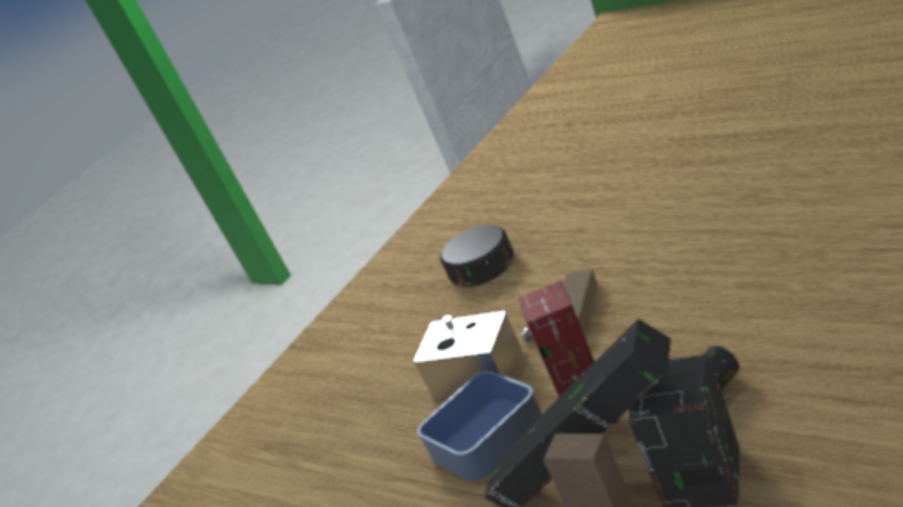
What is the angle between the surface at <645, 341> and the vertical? 39 deg
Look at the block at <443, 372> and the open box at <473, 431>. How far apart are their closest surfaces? 0.7 cm
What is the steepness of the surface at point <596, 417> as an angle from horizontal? 90 deg
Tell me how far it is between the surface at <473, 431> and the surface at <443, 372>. 7.5 cm
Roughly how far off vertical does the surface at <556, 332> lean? 0 deg
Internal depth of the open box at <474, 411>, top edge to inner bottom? 3.2 cm
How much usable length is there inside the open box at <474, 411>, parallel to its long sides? 9.5 cm
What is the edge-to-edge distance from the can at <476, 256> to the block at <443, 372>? 13.4 cm
